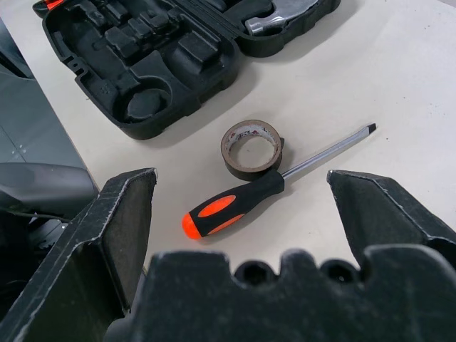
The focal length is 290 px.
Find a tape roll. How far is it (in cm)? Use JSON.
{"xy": [251, 127], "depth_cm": 24.5}
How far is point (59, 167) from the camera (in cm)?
49.7
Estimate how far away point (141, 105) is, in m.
0.27
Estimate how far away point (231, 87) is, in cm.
27.9
